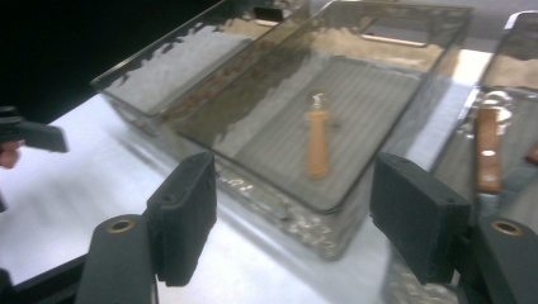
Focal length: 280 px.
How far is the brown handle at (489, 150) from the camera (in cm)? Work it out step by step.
Actual size ≈ 1.9 cm
Edge pixels: (476, 151), (499, 150)
Size in the image = √((499 - 476)² + (151 - 150)²) = 23 px
Distance = focal length · actual size / size in the image = 280 · 1.9 / 23 = 23.1 cm
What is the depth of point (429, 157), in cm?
25.0
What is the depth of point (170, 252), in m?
0.07
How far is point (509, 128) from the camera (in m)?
0.25
